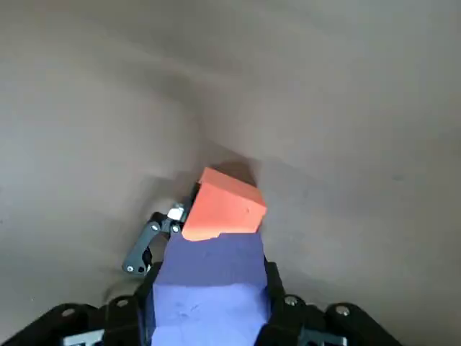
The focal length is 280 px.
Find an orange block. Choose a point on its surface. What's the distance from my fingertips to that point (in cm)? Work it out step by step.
Where the fingertips would meet: pixel (216, 272), depth ≈ 15.6 cm
Orange block: pixel (229, 205), depth ≈ 19.7 cm
Ahead = object depth - fingertip depth = 19.7 - 15.6 = 4.1 cm
Right of the fingertips ≈ 0.7 cm
Down from the fingertips ≈ -3.2 cm
Distance = sqrt(ahead^2 + right^2 + down^2) = sqrt(4.1^2 + 0.7^2 + (-3.2)^2) = 5.2 cm
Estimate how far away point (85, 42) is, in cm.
27.1
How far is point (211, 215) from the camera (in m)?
0.19
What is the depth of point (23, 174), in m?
0.30
